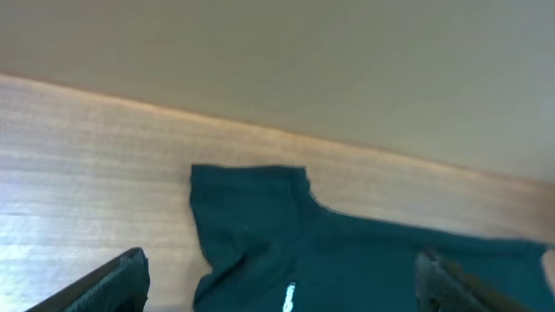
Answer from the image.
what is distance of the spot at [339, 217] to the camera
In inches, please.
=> 16.5 in
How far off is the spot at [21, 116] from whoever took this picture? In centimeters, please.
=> 35.4 cm
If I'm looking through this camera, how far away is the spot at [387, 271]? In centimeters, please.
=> 40.7 cm
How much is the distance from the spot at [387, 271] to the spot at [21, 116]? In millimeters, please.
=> 450 mm
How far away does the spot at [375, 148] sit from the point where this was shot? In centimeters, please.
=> 50.1 cm
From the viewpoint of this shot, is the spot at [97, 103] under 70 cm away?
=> yes
